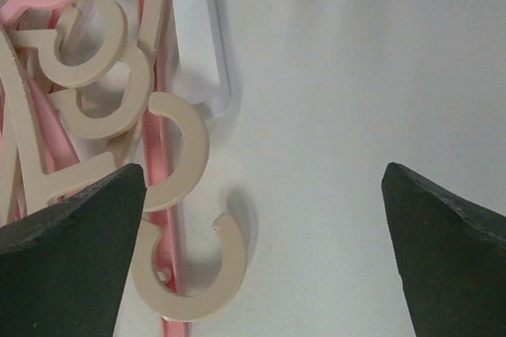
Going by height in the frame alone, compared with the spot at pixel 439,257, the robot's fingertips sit higher.
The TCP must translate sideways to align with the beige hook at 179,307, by 5.4 cm left.
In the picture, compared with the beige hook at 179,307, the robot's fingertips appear higher.
